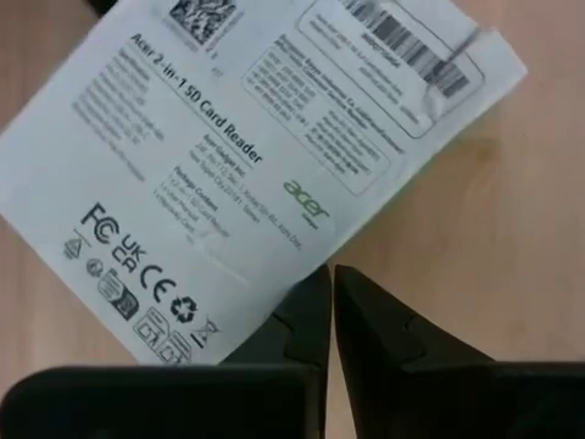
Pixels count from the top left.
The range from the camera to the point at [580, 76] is 0.104 m.
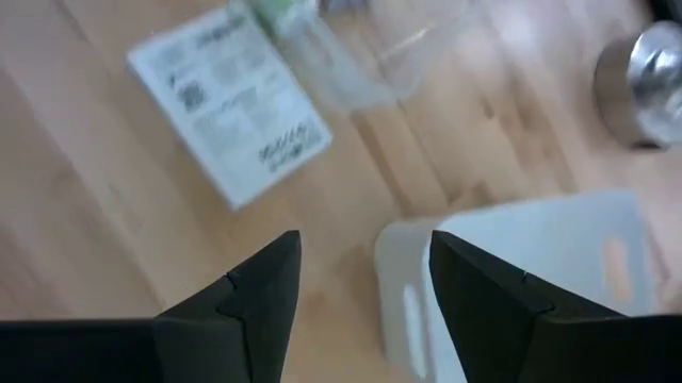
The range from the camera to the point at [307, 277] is 0.254 m.
